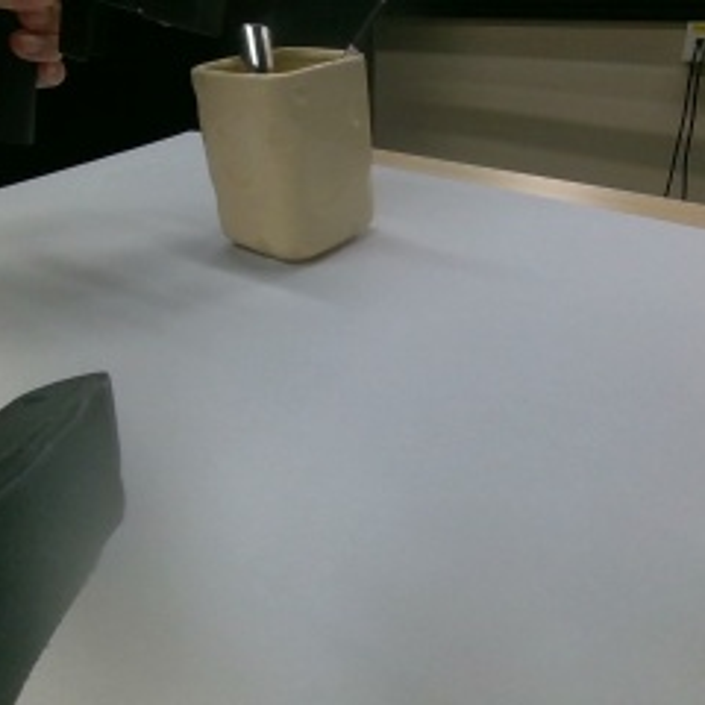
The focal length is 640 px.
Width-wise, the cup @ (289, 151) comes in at 96 mm.
